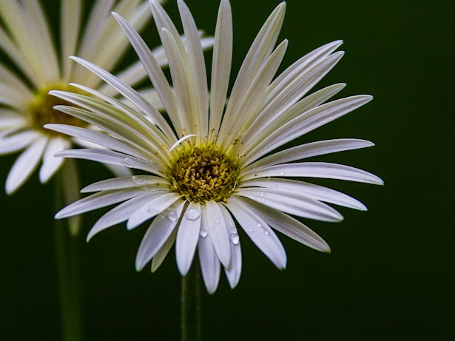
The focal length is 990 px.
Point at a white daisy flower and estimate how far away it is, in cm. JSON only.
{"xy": [214, 148], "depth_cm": 17.1}
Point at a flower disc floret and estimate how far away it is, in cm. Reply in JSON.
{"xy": [203, 173], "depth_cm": 16.6}
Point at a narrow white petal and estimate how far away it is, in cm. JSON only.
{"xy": [221, 64], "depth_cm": 16.5}
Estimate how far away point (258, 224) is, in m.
0.150
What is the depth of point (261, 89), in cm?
16.3
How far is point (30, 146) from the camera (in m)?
0.183
